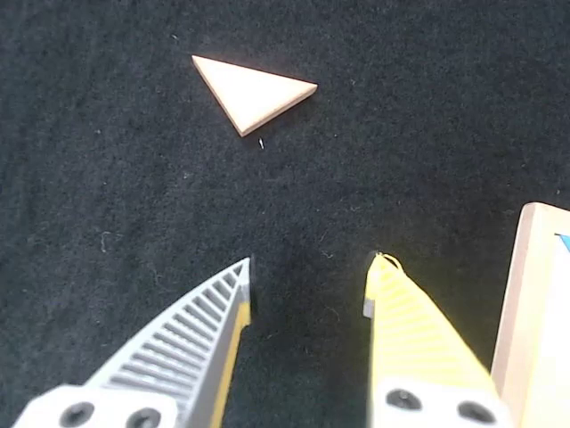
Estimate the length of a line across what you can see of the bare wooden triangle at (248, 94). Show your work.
Real size ≈ 2.6 cm
Opposite edges: (239, 134), (255, 69)
Size in the image = √((255 - 239)² + (134 - 69)²) = 67 px
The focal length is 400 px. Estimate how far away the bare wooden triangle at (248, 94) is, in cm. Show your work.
Distance from the camera = focal length · real size / size in the image = 400 · 2.6 / 67 = 15.5 cm
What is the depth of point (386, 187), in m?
0.163
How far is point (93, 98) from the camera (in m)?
0.160
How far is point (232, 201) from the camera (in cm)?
15.9
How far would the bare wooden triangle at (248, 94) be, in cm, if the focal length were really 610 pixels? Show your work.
Distance from the camera = focal length · real size / size in the image = 610 · 2.6 / 67 = 23.7 cm
